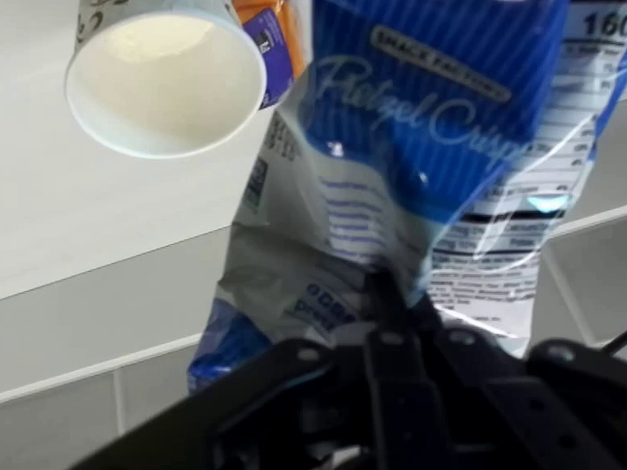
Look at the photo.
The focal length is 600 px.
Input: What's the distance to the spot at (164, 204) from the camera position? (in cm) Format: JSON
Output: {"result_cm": 52.8}
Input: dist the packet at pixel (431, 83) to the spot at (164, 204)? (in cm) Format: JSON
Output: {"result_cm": 43.5}
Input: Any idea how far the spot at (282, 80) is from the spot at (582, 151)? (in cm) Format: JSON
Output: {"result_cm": 27.9}
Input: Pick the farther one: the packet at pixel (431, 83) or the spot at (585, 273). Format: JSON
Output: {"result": "spot at (585, 273)"}
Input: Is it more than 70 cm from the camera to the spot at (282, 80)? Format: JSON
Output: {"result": false}
